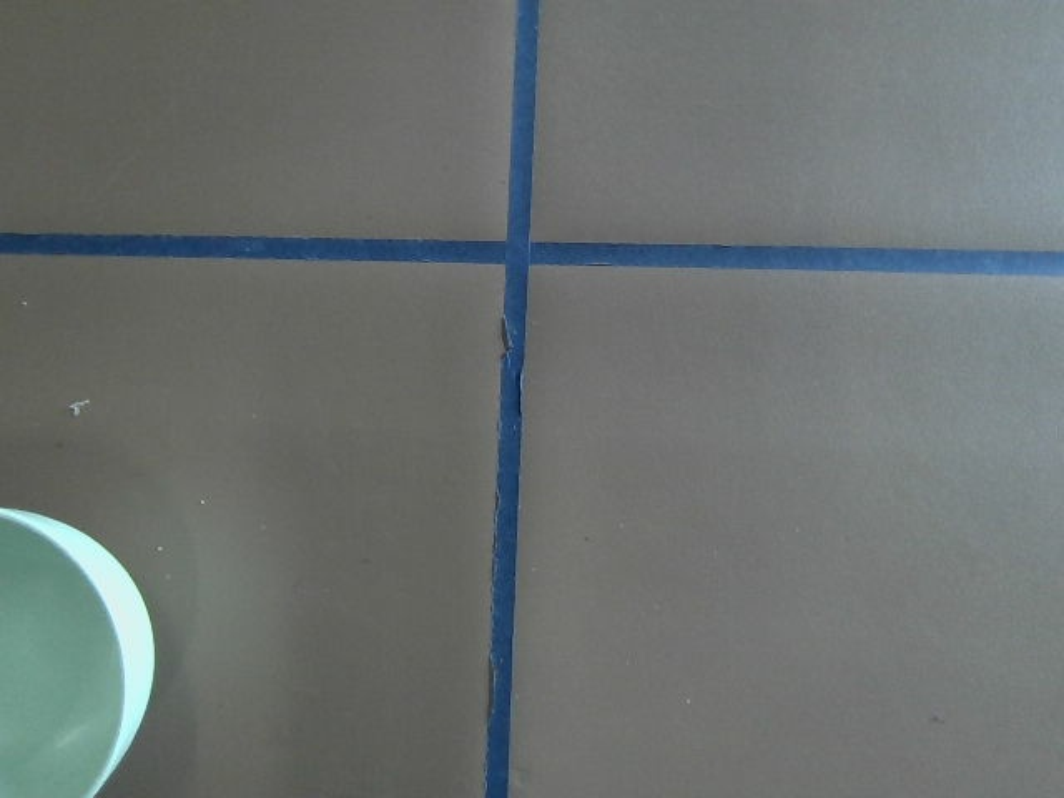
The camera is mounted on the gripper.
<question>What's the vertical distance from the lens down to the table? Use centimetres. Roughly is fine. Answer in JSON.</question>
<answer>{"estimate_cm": 34}</answer>
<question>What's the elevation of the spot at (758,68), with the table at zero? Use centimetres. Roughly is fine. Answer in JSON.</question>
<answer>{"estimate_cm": 0}</answer>
